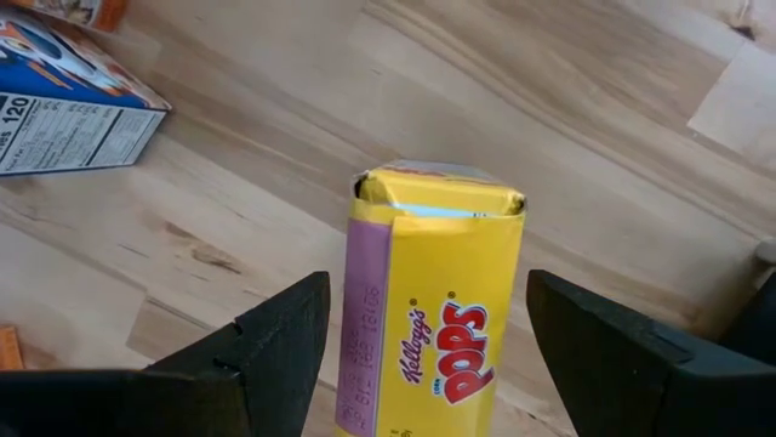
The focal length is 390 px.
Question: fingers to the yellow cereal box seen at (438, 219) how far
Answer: 0.031 m

